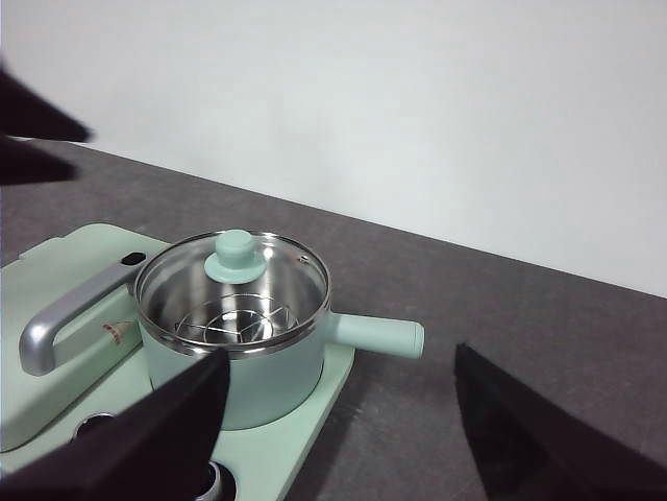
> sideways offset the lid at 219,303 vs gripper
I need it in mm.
114 to the left
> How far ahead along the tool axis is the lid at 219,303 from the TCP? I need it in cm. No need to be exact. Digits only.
28
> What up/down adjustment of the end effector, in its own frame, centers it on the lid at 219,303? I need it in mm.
132 down
